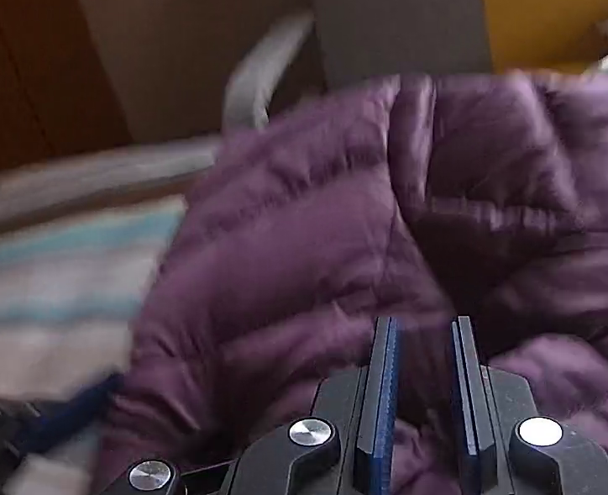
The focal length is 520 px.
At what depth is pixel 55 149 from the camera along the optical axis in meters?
1.490

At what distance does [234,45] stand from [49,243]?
117.1 centimetres

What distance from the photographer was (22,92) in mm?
1349

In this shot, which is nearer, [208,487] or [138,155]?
[208,487]

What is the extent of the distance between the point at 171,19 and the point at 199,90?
25.5 cm

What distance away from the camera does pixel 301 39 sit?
936mm

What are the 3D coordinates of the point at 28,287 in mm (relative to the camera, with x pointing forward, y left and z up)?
(448, 270, -43)

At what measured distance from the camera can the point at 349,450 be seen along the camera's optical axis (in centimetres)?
8.1

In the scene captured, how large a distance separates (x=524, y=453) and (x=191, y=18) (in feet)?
5.382

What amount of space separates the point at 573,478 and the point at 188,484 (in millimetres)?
61

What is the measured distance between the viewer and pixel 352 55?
1.068 meters

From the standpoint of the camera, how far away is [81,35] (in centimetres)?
156.2

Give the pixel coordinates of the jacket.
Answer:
[424, 250]

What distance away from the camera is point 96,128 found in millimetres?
1659

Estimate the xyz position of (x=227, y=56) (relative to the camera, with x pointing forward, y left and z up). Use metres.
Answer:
(1.534, 0.261, 0.585)

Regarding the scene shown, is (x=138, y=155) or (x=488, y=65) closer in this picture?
(x=138, y=155)

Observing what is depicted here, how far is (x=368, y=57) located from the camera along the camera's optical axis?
105.9 centimetres

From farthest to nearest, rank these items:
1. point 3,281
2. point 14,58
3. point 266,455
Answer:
point 14,58 → point 3,281 → point 266,455
